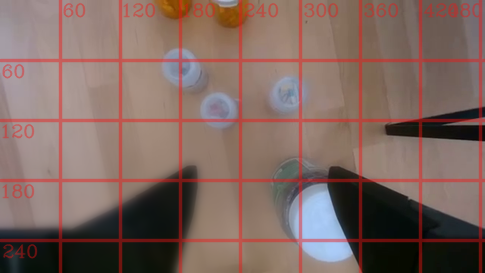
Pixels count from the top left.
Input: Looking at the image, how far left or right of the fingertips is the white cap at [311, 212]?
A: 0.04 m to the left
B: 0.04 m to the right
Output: B: 0.04 m to the right
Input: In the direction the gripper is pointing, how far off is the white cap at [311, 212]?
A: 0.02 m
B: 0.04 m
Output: B: 0.04 m
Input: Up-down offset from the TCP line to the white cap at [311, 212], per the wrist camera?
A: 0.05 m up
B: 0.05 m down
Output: B: 0.05 m down
